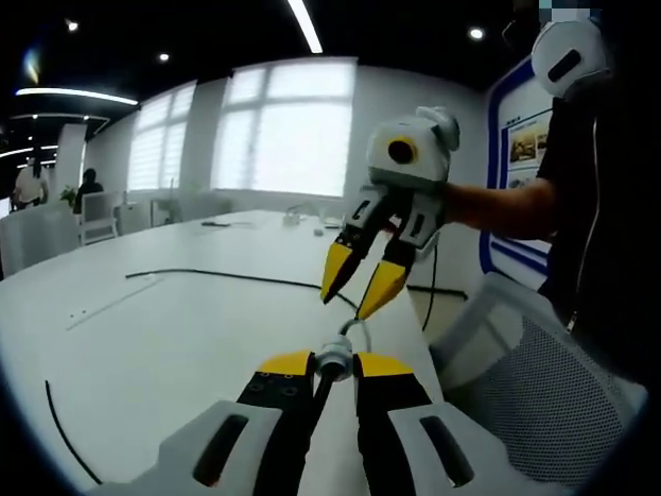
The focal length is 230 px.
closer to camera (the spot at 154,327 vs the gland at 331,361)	gland at 331,361
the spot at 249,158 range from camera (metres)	2.5
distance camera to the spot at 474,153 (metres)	1.9
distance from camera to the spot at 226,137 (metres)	2.4
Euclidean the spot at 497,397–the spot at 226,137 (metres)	3.2
